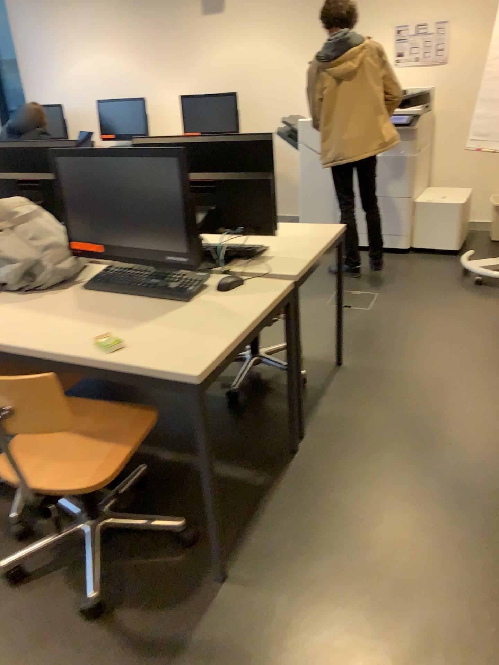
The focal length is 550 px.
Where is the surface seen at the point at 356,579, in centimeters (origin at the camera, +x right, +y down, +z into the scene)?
(32, 76, 165)

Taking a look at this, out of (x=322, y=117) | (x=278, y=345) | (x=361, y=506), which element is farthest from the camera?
(x=322, y=117)

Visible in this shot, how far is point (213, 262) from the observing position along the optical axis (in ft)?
7.02

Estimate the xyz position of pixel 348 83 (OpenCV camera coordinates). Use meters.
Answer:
(0.61, -1.49, 3.40)

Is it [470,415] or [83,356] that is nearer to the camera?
[83,356]

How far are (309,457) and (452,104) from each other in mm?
3587

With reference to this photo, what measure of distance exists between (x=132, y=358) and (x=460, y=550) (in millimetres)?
1171

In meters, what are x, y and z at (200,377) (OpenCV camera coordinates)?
(-0.12, 0.13, 1.40)

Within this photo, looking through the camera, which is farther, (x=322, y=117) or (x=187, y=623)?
(x=322, y=117)

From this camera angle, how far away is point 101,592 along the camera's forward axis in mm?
1677

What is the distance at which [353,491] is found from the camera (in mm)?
2000

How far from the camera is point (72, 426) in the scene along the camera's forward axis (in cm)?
162

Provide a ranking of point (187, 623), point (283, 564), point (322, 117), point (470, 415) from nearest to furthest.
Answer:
1. point (187, 623)
2. point (283, 564)
3. point (470, 415)
4. point (322, 117)

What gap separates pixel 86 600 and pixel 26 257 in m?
1.18

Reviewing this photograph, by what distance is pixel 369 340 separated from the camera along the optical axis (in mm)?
3064

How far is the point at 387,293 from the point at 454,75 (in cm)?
208

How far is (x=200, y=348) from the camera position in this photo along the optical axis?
4.99 feet

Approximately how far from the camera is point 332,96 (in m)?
3.46

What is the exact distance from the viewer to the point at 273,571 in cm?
170

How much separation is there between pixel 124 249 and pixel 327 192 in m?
2.95

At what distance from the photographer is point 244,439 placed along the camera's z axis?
232 centimetres

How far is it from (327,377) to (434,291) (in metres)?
1.35

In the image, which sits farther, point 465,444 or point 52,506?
point 465,444
